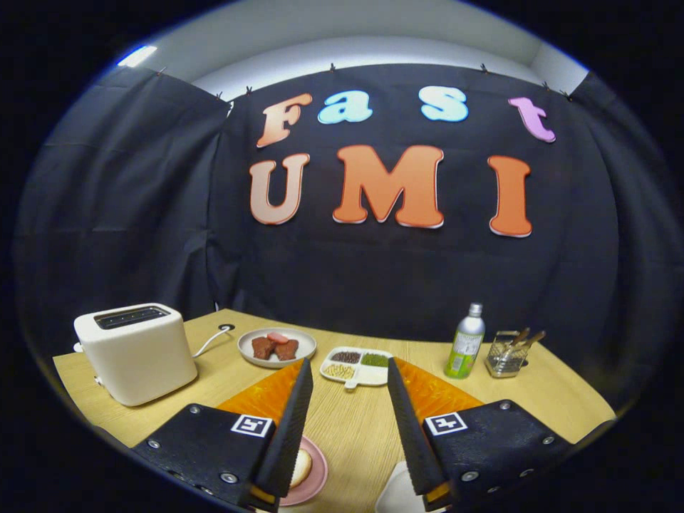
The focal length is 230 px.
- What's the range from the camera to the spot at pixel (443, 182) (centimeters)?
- 68.0 cm
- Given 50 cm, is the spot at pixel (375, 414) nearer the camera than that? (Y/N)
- Y
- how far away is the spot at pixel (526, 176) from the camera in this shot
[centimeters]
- 58.0 cm
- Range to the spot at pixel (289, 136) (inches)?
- 35.6 in
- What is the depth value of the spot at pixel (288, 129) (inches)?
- 35.8 in
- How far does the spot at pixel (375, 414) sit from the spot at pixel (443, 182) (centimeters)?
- 74.6 cm
